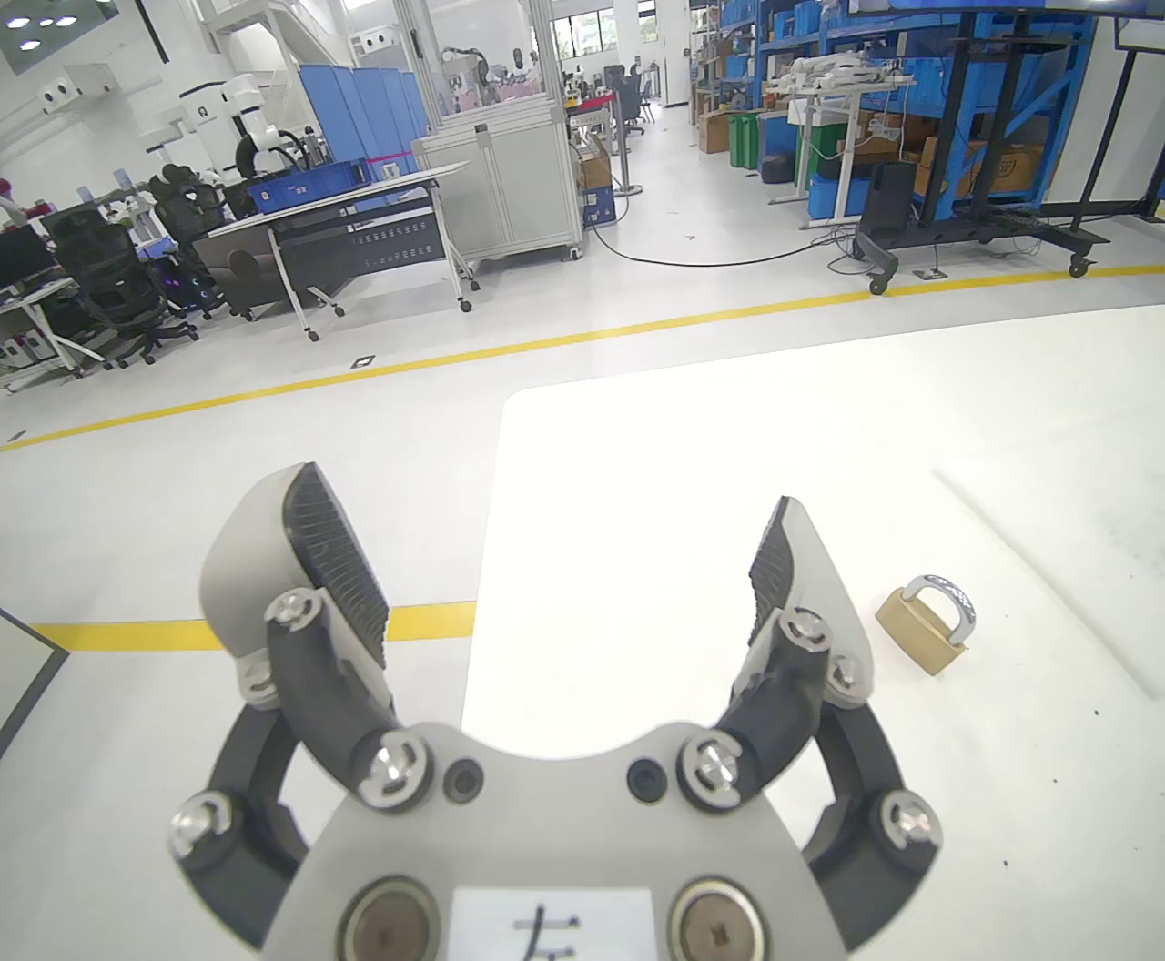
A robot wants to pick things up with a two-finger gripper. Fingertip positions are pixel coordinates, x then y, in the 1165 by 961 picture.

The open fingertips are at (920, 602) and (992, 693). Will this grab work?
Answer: No

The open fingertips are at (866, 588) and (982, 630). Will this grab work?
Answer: Yes

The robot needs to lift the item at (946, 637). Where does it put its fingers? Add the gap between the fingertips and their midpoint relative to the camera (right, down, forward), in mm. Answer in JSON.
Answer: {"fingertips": [[889, 579], [972, 661]], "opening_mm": 58, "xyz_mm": [209, 79, 241]}

